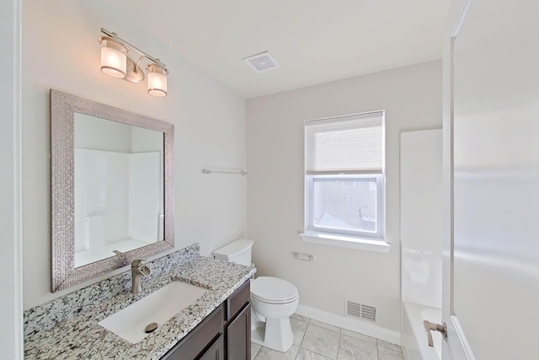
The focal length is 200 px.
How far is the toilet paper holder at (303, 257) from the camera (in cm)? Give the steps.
Edges: (292, 255), (314, 258)
True span ~ 23.1 cm
Apparent span = sqrt((314 - 292)**2 + (258 - 255)**2) = 22 px
Depth = focal length * true span / apparent span = 200 * 23.1 / 22 = 210.0 cm
